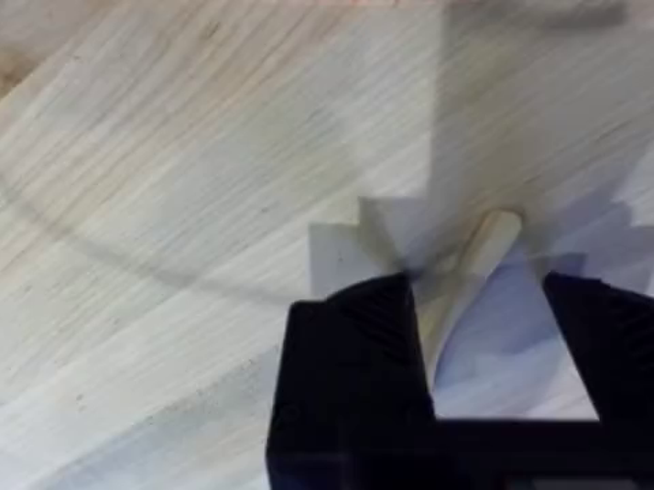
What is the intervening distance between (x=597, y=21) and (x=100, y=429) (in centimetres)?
27.8

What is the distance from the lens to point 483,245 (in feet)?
0.619

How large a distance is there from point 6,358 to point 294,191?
0.158 meters

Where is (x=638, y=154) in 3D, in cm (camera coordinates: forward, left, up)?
(17.3, -11.4, 3.3)

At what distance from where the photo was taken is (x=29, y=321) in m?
0.225

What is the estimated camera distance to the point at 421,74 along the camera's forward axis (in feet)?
0.542

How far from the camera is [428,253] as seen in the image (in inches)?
7.80

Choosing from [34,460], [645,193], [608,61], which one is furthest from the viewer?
[34,460]

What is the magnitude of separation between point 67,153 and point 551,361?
21.8 cm

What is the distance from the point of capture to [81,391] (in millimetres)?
244

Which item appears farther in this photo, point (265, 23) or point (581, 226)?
point (581, 226)

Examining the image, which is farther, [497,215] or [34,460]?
[34,460]

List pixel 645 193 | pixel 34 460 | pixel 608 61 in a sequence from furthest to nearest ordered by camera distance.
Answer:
pixel 34 460, pixel 645 193, pixel 608 61

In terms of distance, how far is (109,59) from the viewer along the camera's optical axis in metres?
0.170

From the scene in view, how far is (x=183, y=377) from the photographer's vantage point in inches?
9.34

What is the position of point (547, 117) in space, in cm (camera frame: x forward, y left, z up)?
(16.9, -7.7, 4.5)

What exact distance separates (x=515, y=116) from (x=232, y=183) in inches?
4.14

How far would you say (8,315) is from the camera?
22.4 cm

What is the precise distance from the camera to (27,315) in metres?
0.224

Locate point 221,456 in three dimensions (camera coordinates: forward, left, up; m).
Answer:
(0.262, 0.054, -0.110)

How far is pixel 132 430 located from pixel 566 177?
23.3 cm
